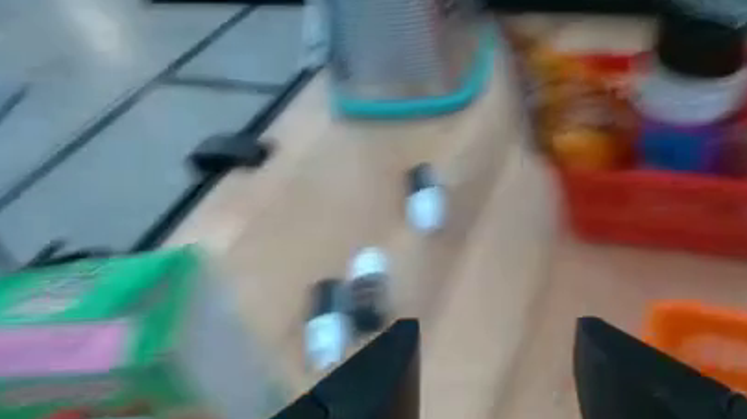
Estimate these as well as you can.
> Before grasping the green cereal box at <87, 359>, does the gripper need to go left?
Yes
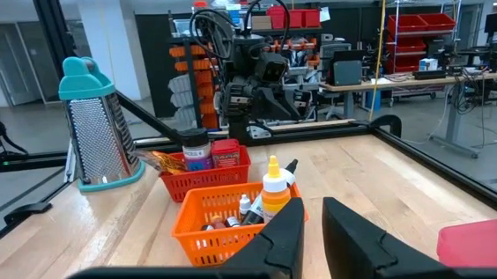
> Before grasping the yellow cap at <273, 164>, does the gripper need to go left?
Yes
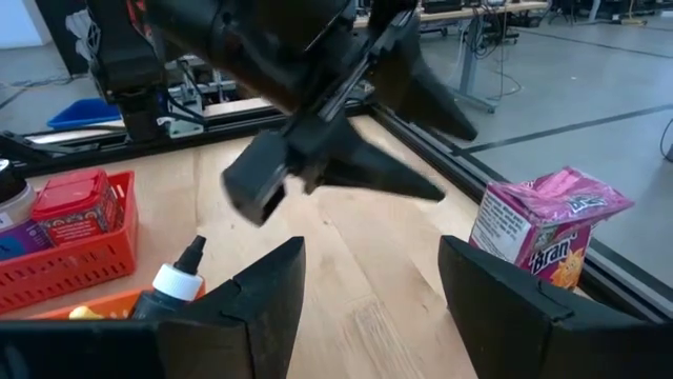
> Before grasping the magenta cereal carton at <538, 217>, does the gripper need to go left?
No
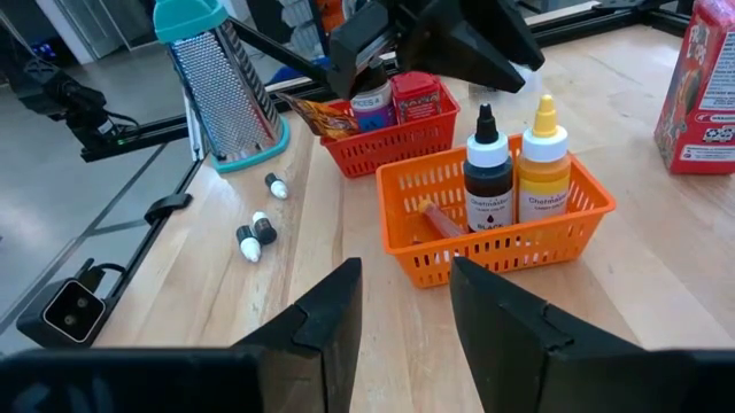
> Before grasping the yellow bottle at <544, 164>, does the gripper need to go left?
No
